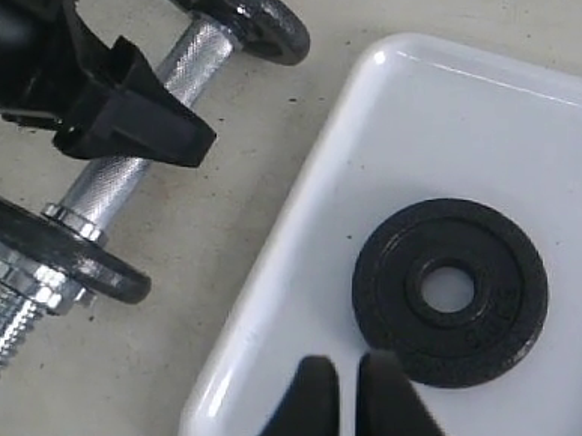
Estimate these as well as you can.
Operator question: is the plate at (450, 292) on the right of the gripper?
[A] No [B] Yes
B
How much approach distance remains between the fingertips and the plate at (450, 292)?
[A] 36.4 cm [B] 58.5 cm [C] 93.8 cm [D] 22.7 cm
D
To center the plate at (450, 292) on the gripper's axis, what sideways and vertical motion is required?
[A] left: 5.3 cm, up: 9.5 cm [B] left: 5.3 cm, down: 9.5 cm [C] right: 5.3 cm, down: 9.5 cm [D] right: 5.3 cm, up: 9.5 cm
C
